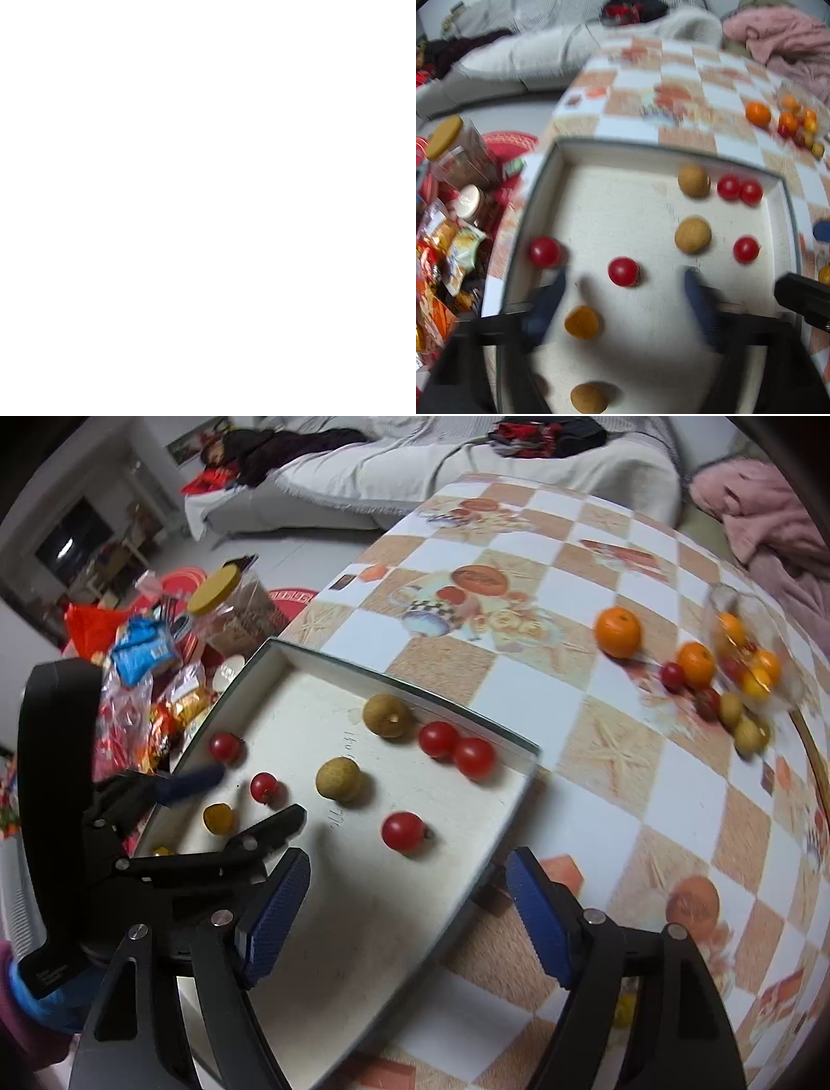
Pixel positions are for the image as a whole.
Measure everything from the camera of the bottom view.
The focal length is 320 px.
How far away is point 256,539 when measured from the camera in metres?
1.569

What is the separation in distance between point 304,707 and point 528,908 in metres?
0.195

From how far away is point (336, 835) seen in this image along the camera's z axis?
0.182 m

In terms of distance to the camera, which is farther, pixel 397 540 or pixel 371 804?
pixel 397 540

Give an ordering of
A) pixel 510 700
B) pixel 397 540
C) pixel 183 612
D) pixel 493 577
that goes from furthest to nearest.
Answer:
pixel 183 612, pixel 397 540, pixel 493 577, pixel 510 700

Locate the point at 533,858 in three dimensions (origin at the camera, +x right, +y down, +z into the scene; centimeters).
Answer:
(4.5, 3.1, 10.4)

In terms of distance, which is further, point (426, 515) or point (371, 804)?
point (426, 515)

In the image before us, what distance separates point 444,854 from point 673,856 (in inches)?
5.66

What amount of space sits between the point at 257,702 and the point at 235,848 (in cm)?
14.8

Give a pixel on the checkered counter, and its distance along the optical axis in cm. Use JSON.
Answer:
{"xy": [596, 788], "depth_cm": 16.4}

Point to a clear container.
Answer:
(746,648)

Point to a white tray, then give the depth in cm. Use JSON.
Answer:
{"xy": [289, 664], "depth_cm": 23.8}

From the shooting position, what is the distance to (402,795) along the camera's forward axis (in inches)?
7.21

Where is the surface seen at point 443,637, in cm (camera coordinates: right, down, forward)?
(2.7, -9.9, 22.3)

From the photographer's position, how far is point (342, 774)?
0.558ft

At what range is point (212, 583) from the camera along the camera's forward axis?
0.384 m

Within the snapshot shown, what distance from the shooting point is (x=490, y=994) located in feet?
0.457

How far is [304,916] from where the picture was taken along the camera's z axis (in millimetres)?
168

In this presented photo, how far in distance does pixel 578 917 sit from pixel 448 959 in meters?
0.104

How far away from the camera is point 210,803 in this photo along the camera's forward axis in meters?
0.211
